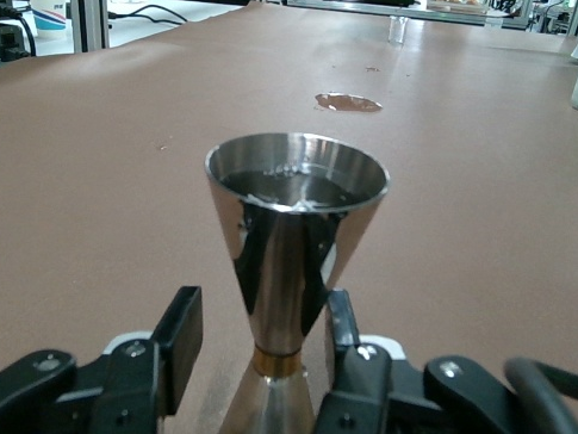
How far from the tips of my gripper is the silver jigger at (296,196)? Approx. 64 mm
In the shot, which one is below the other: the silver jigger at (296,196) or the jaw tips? The jaw tips
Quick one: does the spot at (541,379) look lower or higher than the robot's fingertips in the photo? Lower
